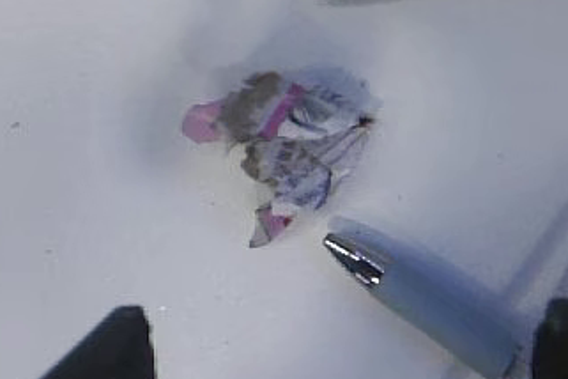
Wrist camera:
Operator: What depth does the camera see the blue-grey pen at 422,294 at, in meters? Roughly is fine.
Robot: 0.21 m or so.
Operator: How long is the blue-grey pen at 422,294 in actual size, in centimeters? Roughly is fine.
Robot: Around 5 cm, longest side.
